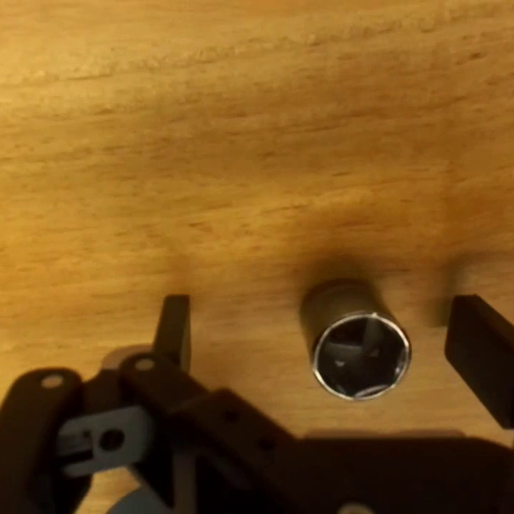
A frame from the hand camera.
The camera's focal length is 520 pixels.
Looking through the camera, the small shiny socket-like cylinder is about 14.3 centimeters away.
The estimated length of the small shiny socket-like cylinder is 3.8 centimeters.
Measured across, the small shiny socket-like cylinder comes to 2.5 centimeters.
